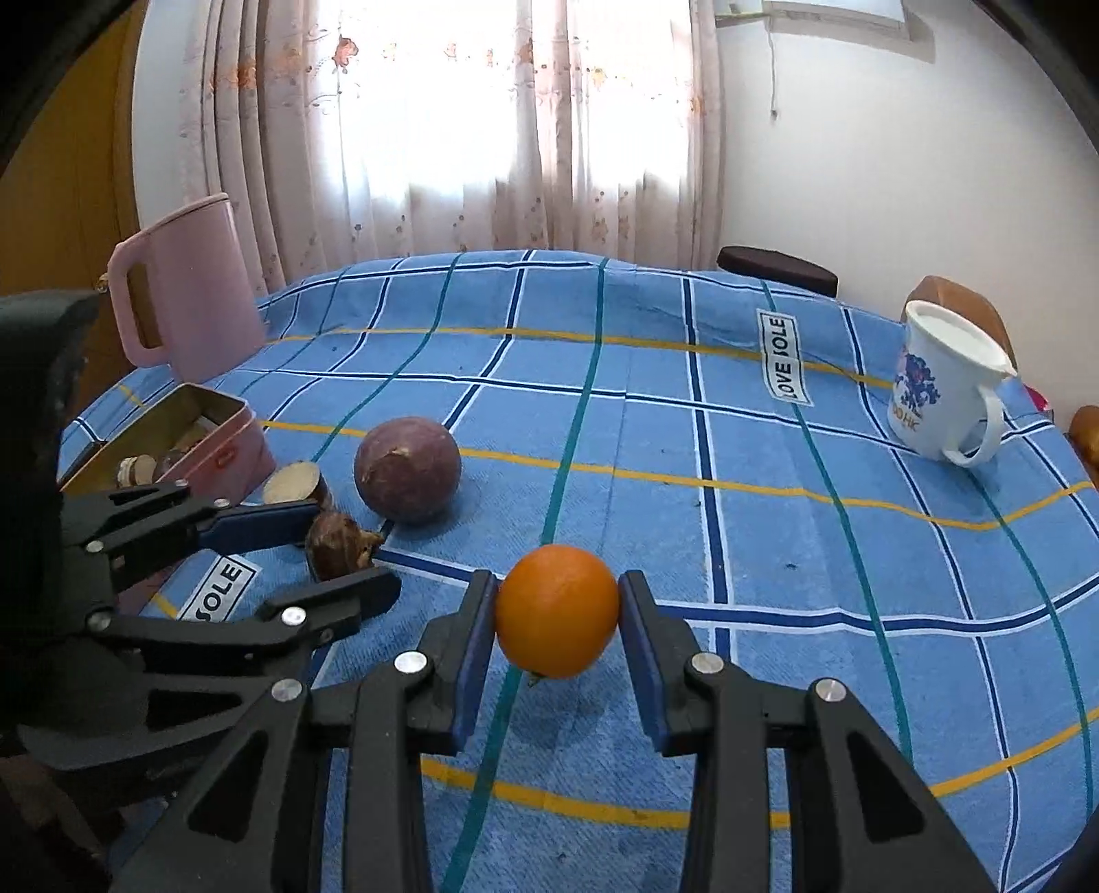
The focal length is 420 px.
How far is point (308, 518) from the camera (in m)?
0.152
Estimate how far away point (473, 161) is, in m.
1.033
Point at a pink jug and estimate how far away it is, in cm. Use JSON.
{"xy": [215, 321], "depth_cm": 34.4}
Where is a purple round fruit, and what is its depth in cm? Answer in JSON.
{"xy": [406, 460], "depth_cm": 16.8}
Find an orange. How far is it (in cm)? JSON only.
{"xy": [558, 600], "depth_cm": 10.7}
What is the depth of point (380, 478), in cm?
16.8
